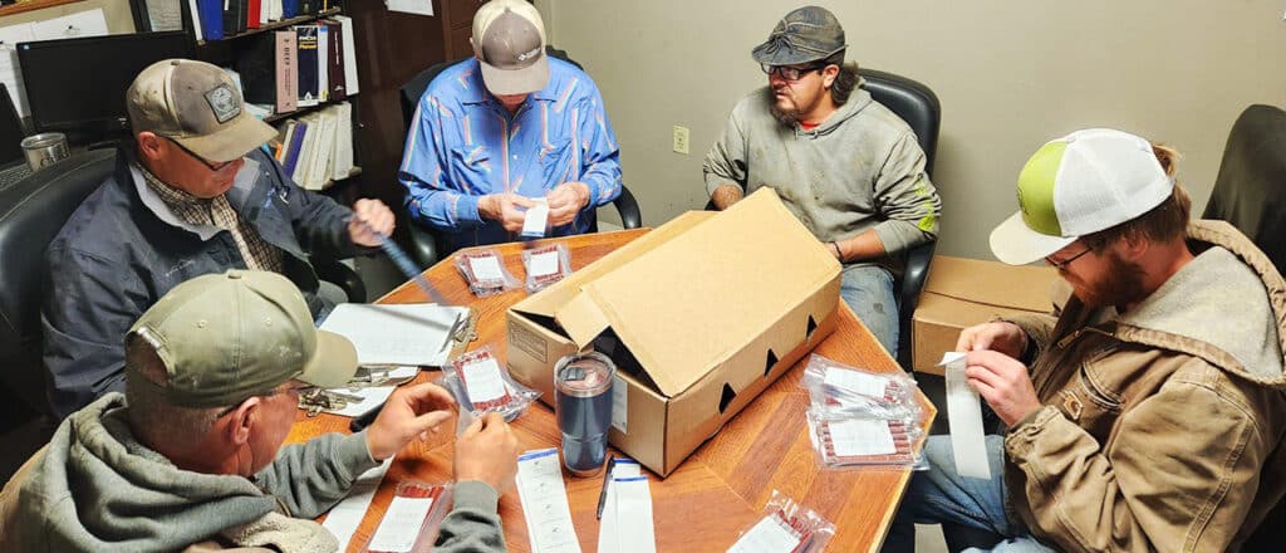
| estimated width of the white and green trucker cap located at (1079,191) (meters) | 0.153 |
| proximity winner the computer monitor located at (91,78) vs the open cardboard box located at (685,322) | open cardboard box |
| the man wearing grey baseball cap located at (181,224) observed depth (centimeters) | 185.3 |
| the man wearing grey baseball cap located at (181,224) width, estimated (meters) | 0.475 |
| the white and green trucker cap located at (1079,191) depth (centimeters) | 146.8 |
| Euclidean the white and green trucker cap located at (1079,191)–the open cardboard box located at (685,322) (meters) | 0.626 |
